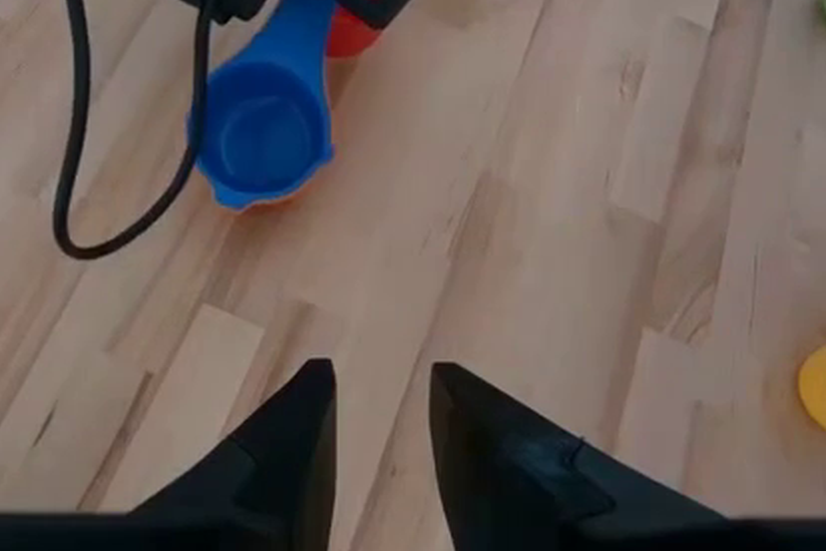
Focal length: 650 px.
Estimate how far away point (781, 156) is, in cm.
49.7
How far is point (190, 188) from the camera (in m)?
0.41
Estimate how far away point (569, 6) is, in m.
0.51
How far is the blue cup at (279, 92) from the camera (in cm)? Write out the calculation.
Actual size ≈ 5.9 cm
Edge pixels: (208, 90), (324, 94)
Size in the image = √((324 - 208)² + (94 - 90)²) = 116 px
Depth = focal length · actual size / size in the image = 650 · 5.9 / 116 = 33.1 cm
